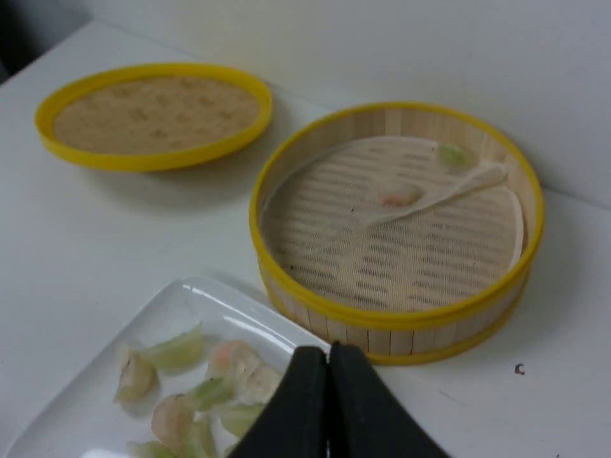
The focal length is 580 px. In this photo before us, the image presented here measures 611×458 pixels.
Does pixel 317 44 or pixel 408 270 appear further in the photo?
pixel 317 44

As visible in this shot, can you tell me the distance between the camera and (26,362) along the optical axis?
0.54 m

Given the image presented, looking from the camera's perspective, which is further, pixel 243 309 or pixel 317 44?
pixel 317 44

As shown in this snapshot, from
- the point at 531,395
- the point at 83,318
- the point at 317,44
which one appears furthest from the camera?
the point at 317,44

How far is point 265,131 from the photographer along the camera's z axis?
2.380 ft

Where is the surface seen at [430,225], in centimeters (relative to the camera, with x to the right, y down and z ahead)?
(12.1, -0.3, 56.0)

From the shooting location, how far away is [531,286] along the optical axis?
0.54 metres

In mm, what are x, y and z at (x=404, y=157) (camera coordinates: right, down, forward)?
(107, -78, 627)

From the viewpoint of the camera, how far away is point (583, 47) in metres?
0.49

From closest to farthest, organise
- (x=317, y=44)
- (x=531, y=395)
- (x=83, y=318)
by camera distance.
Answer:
(x=531, y=395)
(x=83, y=318)
(x=317, y=44)

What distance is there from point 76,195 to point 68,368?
0.761 feet

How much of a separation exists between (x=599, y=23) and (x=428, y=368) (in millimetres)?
315

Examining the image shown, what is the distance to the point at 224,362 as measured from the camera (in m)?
0.50

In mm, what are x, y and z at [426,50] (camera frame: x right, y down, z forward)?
(122, -181, 590)

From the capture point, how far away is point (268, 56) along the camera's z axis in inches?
29.29

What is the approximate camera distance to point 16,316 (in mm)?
570

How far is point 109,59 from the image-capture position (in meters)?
0.86

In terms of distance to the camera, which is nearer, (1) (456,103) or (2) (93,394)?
(2) (93,394)

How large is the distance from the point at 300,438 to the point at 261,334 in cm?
44.5

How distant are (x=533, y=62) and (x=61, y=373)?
1.681 feet

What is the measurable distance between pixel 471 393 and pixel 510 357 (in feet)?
0.16

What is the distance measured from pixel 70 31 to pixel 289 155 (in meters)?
0.61

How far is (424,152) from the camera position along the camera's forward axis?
626 mm
